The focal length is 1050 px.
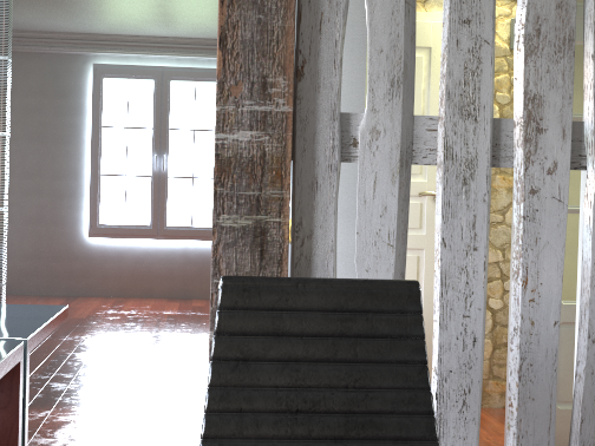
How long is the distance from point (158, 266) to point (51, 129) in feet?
6.54

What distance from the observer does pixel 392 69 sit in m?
2.48

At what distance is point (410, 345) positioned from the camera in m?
2.15

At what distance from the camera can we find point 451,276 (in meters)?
2.51

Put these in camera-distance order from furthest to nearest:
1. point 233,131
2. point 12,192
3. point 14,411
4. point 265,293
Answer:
point 12,192 → point 14,411 → point 233,131 → point 265,293

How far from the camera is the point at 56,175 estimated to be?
1198cm

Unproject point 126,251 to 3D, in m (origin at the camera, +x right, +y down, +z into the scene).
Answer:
(-1.97, 0.33, 12.09)

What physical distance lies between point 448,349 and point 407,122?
555mm

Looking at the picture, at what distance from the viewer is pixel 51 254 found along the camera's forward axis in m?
12.0

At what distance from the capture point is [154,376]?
683 centimetres

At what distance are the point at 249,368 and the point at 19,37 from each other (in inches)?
412

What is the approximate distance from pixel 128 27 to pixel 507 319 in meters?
6.62

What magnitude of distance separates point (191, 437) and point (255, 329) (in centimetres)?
317

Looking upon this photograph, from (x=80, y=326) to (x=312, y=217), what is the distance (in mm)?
7194

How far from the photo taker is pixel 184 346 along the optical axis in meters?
8.27

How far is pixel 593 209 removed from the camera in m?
2.54

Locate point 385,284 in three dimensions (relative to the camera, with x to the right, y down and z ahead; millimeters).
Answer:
(182, 128, 2161)

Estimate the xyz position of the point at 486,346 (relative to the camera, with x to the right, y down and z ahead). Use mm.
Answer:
(1107, 721, 6113)

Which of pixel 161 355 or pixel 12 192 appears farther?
pixel 12 192

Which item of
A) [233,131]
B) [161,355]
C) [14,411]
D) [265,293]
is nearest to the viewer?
[265,293]

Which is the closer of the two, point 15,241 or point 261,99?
point 261,99

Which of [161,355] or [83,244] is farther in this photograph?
[83,244]

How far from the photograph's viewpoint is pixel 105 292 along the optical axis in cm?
1207
